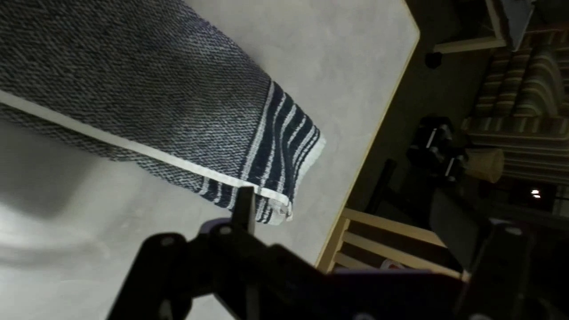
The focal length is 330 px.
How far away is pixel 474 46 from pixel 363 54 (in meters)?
2.07

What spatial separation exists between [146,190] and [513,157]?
3616mm

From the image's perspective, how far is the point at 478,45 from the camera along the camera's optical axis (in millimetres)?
2083

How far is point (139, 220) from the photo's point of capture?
0.29 meters

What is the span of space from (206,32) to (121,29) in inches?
2.67

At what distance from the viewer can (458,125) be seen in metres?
2.73

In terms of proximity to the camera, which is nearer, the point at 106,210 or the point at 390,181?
the point at 106,210

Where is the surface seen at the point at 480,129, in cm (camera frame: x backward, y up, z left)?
(-289.1, 29.0, -173.3)

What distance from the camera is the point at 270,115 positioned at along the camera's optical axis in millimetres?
307

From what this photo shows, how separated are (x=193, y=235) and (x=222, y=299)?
22.3cm

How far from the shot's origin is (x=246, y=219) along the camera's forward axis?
126 millimetres

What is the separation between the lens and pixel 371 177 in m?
2.01

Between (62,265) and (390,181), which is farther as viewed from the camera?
(390,181)

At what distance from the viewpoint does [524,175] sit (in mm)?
3384

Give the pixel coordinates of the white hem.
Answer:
[146, 150]

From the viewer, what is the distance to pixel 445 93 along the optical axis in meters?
2.51

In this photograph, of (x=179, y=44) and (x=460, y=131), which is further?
(x=460, y=131)

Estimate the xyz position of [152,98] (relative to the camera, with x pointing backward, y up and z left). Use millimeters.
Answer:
(-249, 49, 101)
